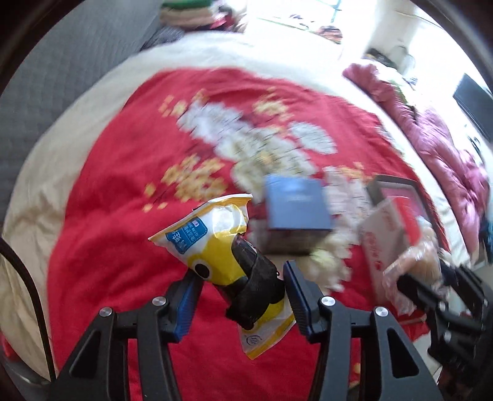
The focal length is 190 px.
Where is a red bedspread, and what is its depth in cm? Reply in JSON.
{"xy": [146, 173], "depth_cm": 25.1}
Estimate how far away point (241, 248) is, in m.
0.095
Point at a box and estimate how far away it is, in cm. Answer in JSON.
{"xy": [298, 215], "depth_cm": 19.7}
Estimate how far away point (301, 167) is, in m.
0.315
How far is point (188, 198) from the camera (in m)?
0.252
